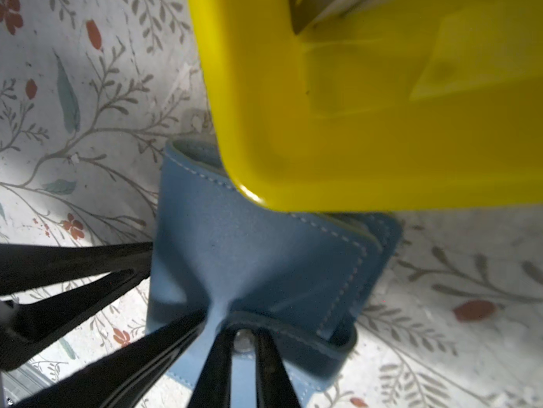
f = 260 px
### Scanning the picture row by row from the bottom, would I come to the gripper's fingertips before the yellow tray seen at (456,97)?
yes

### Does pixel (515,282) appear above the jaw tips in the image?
yes

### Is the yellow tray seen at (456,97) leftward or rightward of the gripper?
right

